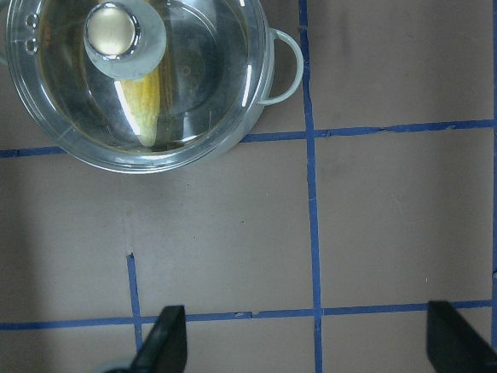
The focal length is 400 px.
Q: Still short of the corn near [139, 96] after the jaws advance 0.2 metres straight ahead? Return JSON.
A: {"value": true}
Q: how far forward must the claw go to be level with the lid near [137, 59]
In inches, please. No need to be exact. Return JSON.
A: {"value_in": 7}
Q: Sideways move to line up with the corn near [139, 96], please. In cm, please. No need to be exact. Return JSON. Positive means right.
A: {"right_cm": -15}
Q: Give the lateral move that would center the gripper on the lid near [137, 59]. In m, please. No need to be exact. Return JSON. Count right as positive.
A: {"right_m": -0.12}
